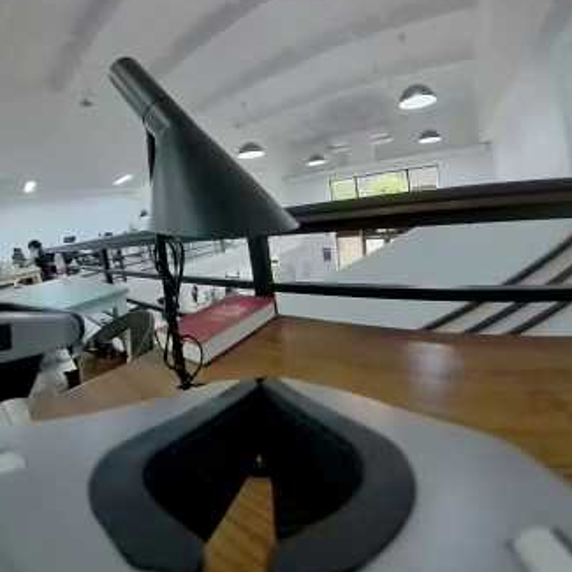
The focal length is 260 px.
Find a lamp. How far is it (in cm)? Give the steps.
Pixel: (203, 196)
Opposite edges: (150, 223), (272, 199)
Size in pixels = √((272 − 150)² + (223 − 199)²) = 124 px
True size ≈ 11.6 cm
Distance = focal length × true size / size in pixels = 260 × 11.6 / 124 = 24.3 cm
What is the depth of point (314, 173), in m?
7.494
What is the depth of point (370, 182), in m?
6.887
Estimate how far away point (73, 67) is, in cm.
301.2
